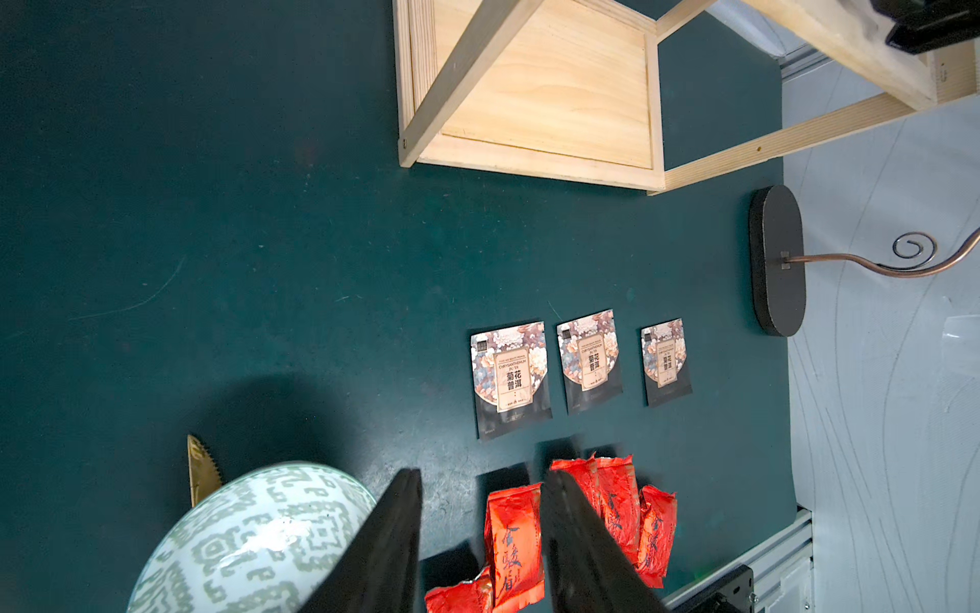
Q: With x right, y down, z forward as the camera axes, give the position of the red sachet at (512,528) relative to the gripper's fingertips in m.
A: (0.023, 0.131, 0.191)
